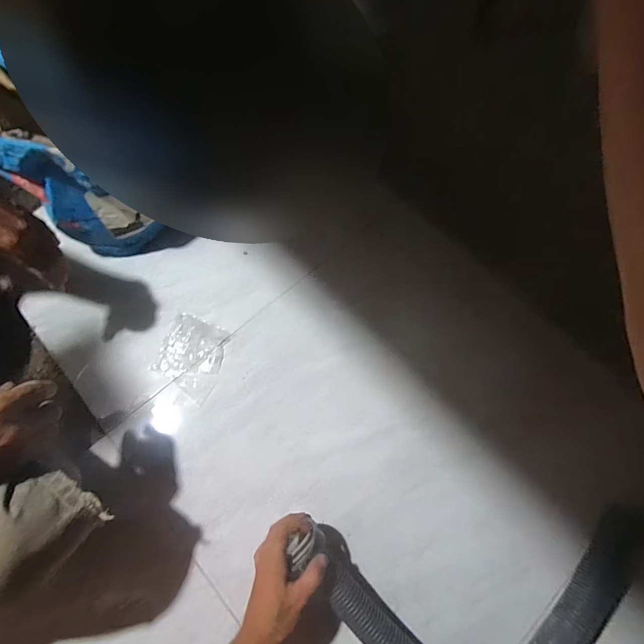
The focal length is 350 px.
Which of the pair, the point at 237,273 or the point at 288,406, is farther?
the point at 237,273

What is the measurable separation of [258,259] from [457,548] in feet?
1.865

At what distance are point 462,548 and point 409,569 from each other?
83 millimetres

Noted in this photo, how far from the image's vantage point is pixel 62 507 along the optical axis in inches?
12.67

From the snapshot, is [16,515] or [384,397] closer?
[16,515]

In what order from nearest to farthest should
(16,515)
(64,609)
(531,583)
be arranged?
(16,515) → (531,583) → (64,609)

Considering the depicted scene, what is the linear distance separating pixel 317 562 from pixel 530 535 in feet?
1.016

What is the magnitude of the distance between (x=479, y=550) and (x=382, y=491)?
151mm

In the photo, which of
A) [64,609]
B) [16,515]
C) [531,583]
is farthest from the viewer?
[64,609]

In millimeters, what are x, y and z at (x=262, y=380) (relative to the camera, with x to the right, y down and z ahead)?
(-101, 98, 566)

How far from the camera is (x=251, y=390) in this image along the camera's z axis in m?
0.561

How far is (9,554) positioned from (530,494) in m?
0.629

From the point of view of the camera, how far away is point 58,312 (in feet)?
1.883

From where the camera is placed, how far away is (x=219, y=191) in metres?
0.682

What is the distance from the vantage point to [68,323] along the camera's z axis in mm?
573

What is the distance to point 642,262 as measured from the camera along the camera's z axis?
0.572ft

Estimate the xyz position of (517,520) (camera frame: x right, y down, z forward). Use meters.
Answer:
(0.278, 0.285, 0.493)

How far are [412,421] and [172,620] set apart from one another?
43.4 cm

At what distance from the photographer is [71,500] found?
330mm

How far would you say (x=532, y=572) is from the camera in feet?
1.509

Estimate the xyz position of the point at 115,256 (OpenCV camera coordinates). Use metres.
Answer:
(-0.394, -0.121, 0.656)

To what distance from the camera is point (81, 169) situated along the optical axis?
0.518 m

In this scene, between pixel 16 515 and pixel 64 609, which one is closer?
pixel 16 515
